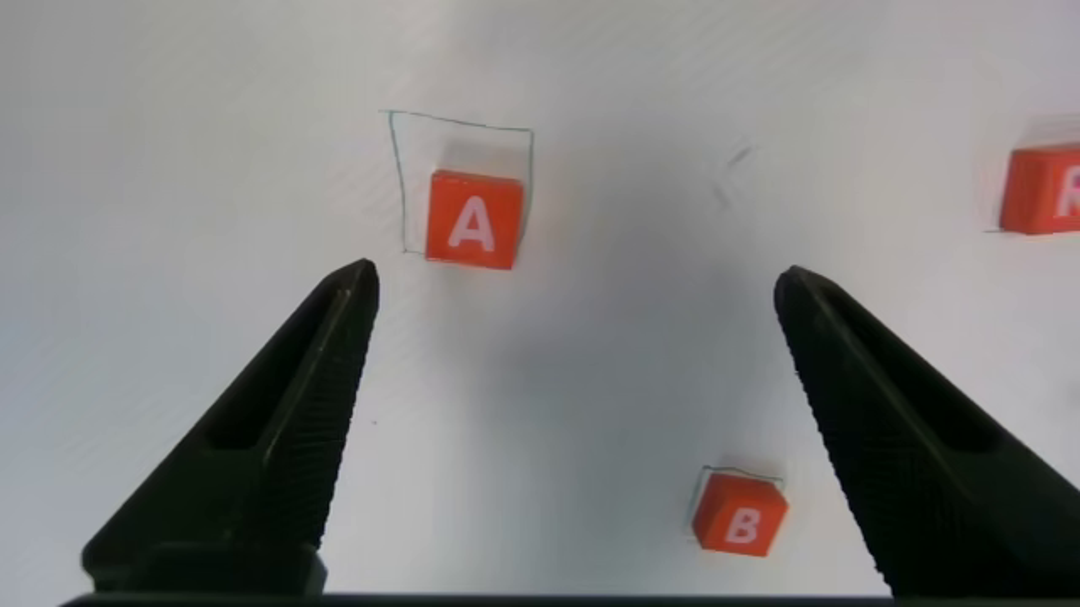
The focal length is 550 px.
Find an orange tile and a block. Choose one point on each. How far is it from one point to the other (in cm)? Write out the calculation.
Orange tile: pixel (1040, 209), depth ≈ 19.1 cm
Block: pixel (478, 203), depth ≈ 17.9 cm
Offset in the image plane ≈ 19.7 cm
Depth offset = 19.1 − 17.9 = 1.2 cm
Total distance = √(offset in the image plane² + depth offset²) = √(19.7² + 1.2²) = 19.7 cm
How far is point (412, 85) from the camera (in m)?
0.180
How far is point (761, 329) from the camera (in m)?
0.215
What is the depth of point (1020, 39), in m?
0.185
